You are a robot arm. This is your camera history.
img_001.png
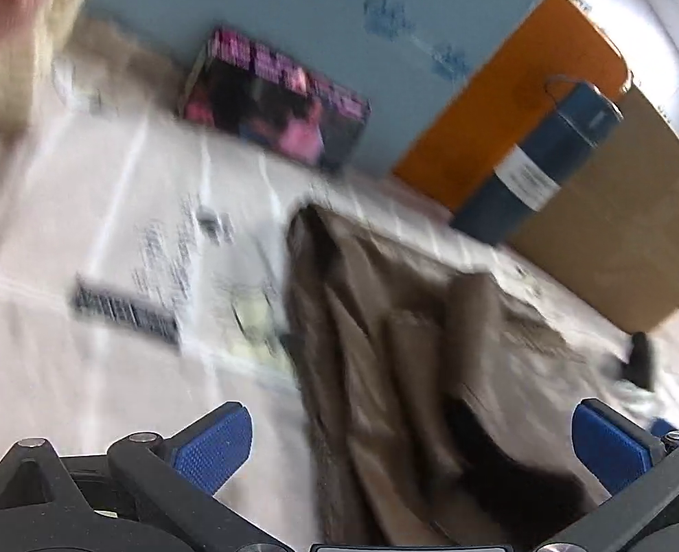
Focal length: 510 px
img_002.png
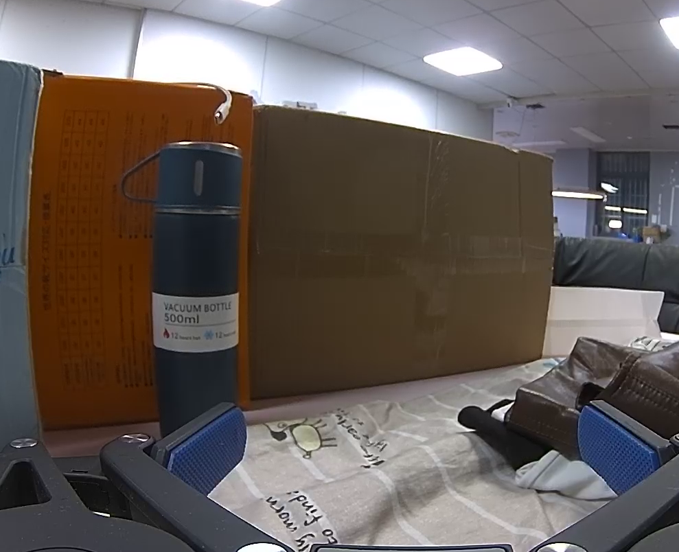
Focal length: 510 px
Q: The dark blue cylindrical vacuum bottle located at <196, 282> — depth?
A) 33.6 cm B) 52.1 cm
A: A) 33.6 cm
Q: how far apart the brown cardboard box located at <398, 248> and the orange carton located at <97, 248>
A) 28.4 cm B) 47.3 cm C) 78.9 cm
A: A) 28.4 cm
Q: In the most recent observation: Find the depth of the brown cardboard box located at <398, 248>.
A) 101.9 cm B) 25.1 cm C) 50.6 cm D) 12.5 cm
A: C) 50.6 cm
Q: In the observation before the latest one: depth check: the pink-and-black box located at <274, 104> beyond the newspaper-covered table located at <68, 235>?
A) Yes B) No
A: A) Yes
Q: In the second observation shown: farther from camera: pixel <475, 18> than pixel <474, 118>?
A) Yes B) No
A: B) No
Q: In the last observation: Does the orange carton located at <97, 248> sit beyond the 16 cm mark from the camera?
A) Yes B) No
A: A) Yes
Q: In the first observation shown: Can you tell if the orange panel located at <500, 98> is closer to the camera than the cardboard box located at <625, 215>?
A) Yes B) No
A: A) Yes
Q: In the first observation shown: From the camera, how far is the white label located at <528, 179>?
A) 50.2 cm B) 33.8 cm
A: A) 50.2 cm
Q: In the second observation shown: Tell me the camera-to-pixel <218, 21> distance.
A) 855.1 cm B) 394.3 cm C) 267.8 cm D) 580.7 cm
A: B) 394.3 cm
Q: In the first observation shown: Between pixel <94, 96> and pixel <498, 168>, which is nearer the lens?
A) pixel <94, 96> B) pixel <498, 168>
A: A) pixel <94, 96>
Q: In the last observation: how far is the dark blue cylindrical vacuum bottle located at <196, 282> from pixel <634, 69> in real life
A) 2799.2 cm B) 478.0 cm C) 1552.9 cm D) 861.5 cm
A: B) 478.0 cm
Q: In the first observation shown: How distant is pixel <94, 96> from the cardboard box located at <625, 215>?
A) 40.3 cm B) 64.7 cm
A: B) 64.7 cm
